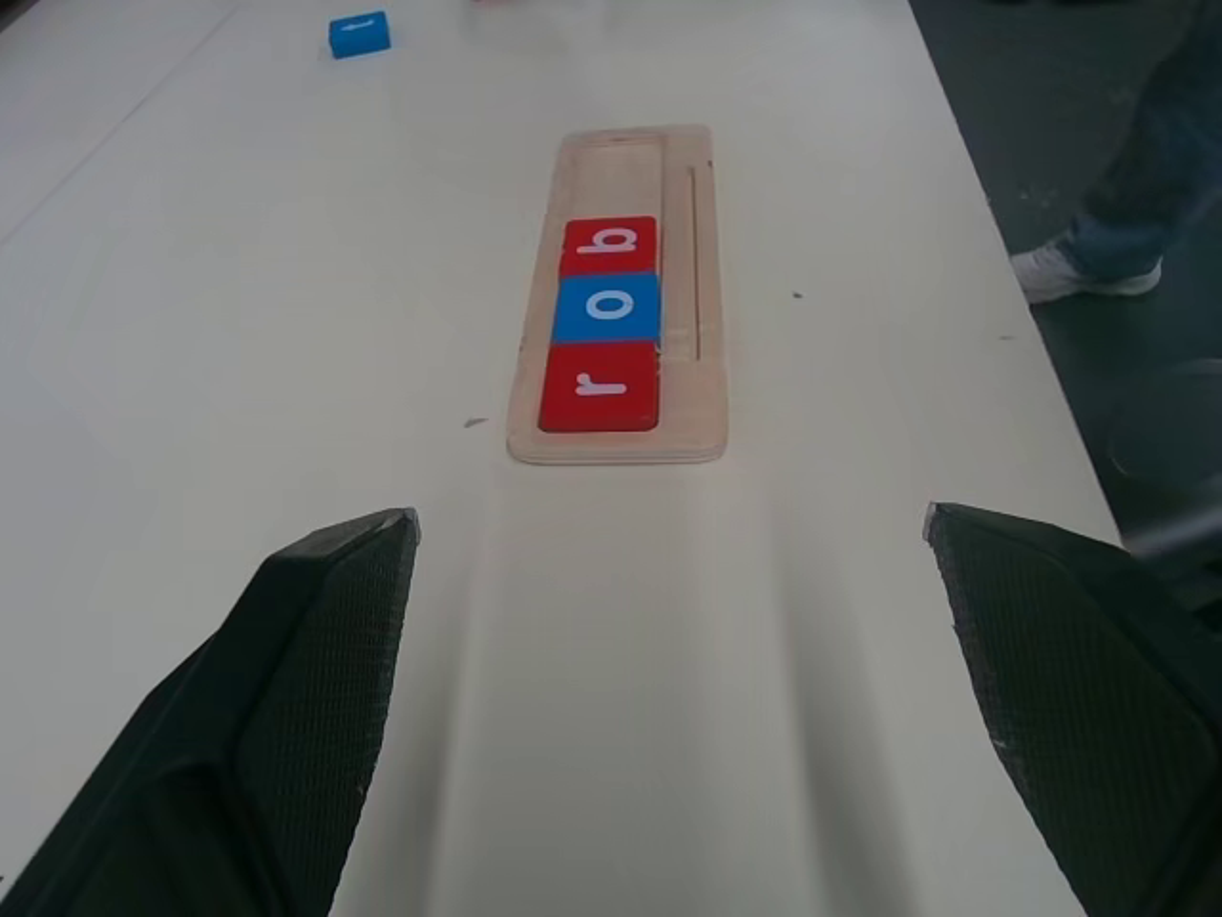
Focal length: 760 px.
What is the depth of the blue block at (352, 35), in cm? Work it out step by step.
Physical size ~ 2.9 cm
Endpoints: (331, 40), (387, 29)
Apparent size = sqrt((387 - 331)**2 + (40 - 29)**2) = 57 px
Distance from the camera = focal length * physical size / apparent size = 760 * 2.9 / 57 = 38.7 cm
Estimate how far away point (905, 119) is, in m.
0.283
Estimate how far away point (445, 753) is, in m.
0.149
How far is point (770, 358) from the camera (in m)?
0.211
